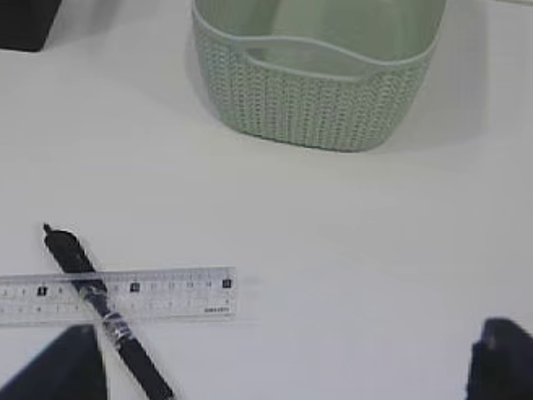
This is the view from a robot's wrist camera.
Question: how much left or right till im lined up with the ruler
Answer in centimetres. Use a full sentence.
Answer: The sideways correction needed to align the end effector with the ruler is 5.0cm to the left.

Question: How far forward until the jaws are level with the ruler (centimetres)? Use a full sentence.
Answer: The forward offset of the ruler from the gripper's fingertips along the tool axis is 27.8cm.

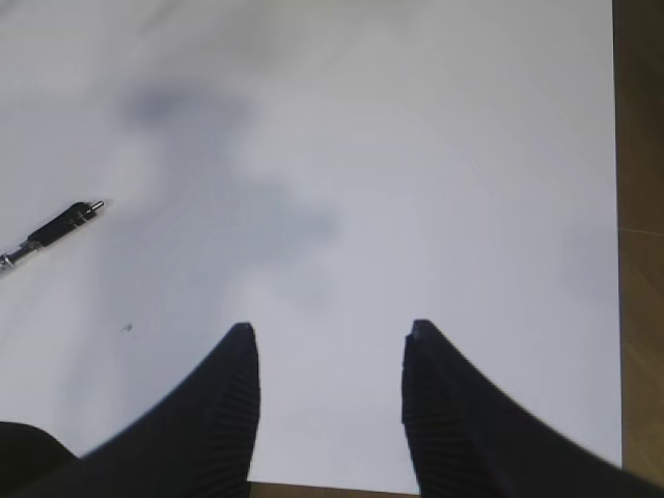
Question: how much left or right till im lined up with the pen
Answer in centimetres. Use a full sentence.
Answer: The sideways correction needed to align the end effector with the pen is 18.0cm to the left.

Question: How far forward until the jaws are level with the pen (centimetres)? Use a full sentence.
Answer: The forward offset of the pen from the gripper's fingertips along the tool axis is 25.9cm.

